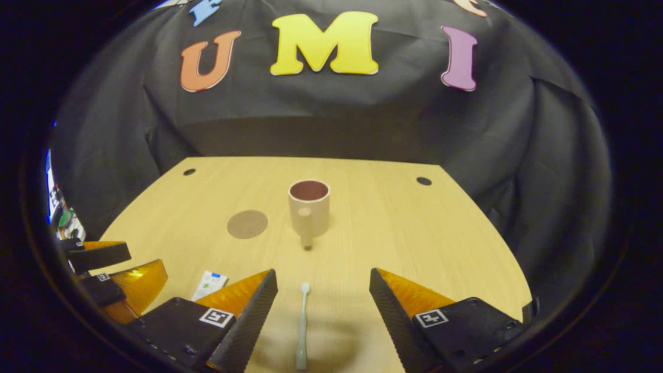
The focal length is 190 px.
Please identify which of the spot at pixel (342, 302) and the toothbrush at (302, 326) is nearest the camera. The toothbrush at (302, 326), by the look of it.
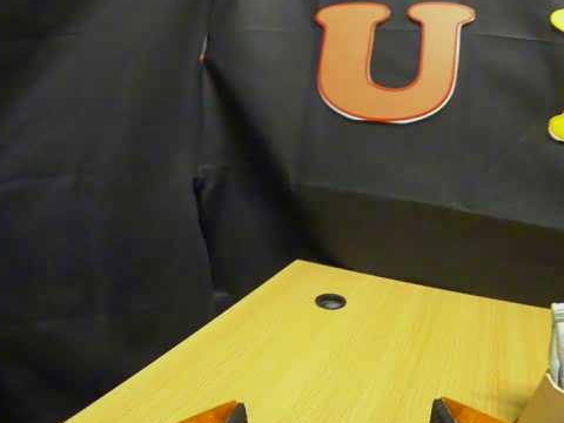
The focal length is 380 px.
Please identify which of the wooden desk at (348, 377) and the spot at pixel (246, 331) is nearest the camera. The wooden desk at (348, 377), by the look of it.
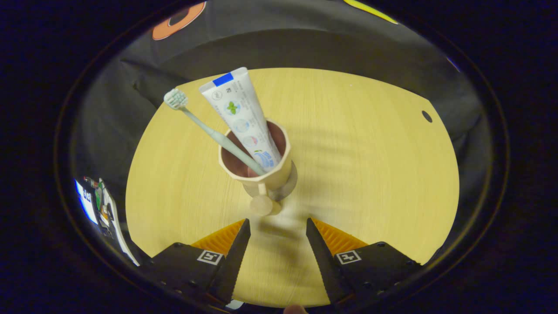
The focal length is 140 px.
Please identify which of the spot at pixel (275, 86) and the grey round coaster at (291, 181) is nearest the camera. The grey round coaster at (291, 181), by the look of it.
